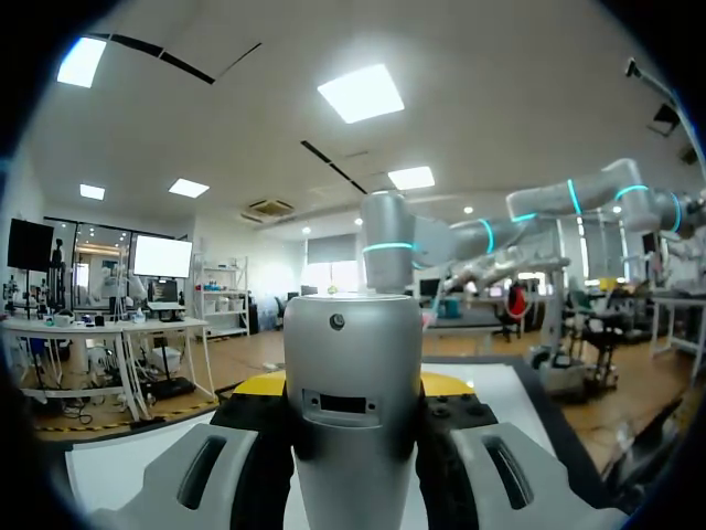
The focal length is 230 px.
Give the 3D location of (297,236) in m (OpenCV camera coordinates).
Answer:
(-1.579, -0.939, 5.869)

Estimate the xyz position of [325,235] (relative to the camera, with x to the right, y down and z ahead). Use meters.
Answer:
(-0.799, -0.924, 5.703)

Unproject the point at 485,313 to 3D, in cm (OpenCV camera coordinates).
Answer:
(124.8, 39.0, 202.6)

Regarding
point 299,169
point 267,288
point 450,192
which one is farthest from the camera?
point 267,288

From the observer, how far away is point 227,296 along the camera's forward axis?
4486mm

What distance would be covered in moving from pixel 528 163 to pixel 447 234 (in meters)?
3.24

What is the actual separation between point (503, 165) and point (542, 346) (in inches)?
94.59

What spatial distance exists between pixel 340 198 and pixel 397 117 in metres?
2.20

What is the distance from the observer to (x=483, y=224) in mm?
566

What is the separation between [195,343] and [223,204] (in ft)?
8.58

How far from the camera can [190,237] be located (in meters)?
3.95

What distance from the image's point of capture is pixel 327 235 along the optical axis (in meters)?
5.69

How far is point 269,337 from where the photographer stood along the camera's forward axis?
462.2 cm

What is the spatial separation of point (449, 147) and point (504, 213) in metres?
2.75

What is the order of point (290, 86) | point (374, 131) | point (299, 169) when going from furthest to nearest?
point (299, 169) → point (374, 131) → point (290, 86)

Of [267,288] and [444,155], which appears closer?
[444,155]

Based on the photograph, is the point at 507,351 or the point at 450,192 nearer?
the point at 507,351

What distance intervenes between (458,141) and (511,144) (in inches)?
27.54

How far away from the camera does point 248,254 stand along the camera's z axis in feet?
16.61

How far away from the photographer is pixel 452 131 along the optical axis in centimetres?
206.2

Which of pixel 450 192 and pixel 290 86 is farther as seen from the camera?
pixel 450 192

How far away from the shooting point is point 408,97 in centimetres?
162.6

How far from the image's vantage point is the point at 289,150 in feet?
7.96
